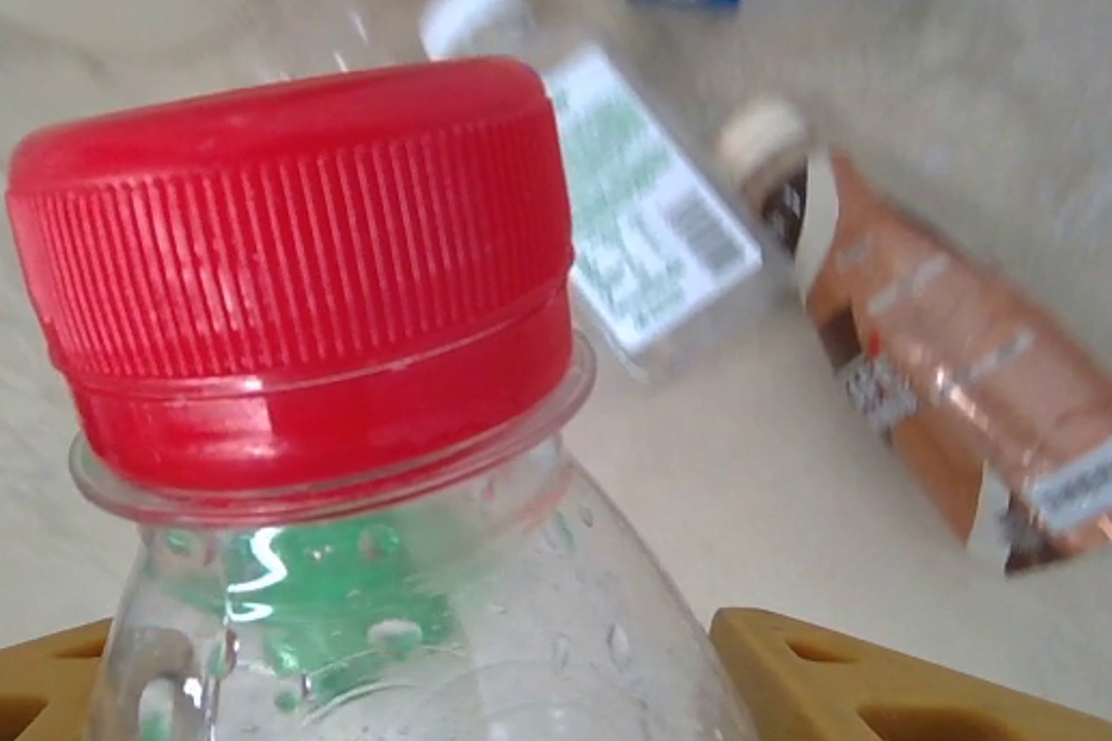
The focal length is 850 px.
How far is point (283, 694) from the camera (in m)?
0.062
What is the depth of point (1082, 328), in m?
0.280
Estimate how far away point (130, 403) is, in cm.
6.1
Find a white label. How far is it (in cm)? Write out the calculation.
Location: (1102, 481)
Opposite edges: (1074, 461), (1103, 512)
Size in the image = sqrt((1103 - 1074)**2 + (512 - 461)**2) = 59 px
Actual size ~ 1.4 cm
Depth = focal length * actual size / size in the image = 850 * 1.4 / 59 = 20.2 cm
